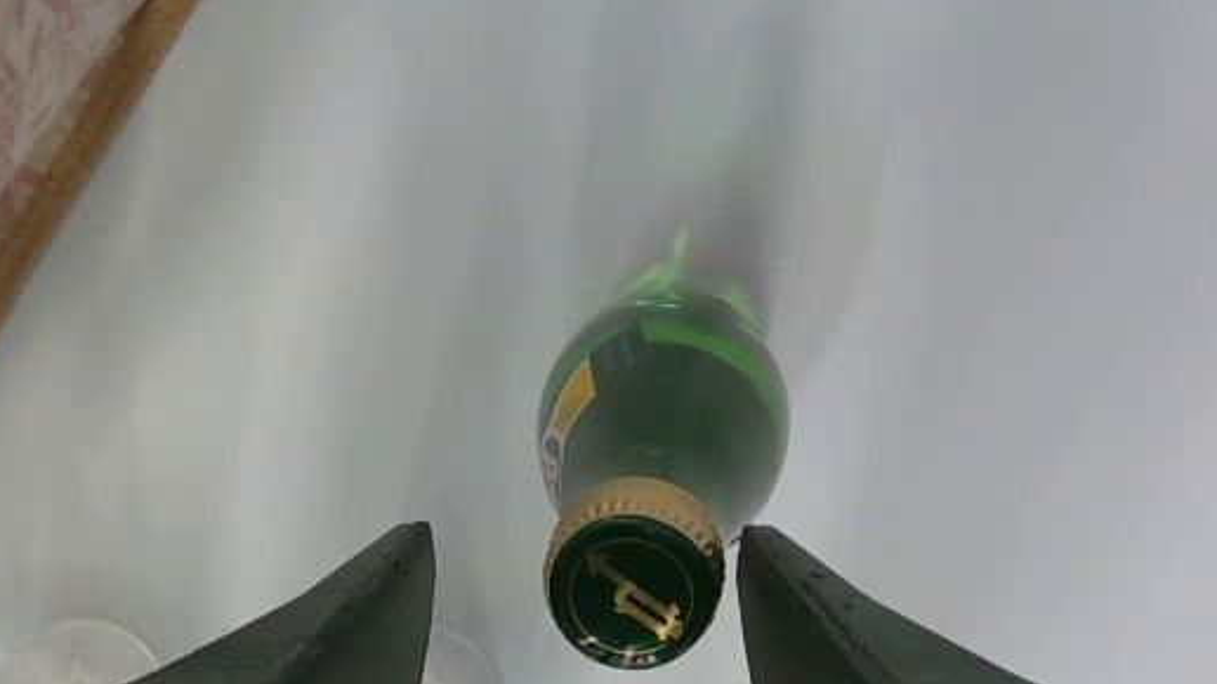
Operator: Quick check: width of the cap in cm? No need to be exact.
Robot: Approximately 3cm
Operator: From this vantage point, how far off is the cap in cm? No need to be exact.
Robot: Approximately 14cm
